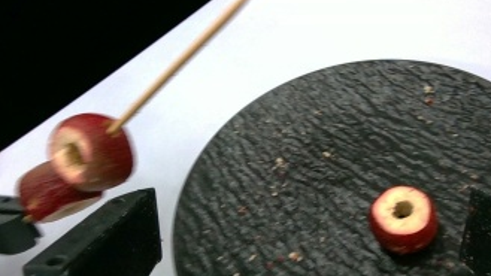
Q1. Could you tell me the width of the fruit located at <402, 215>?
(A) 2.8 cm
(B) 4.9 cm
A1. A

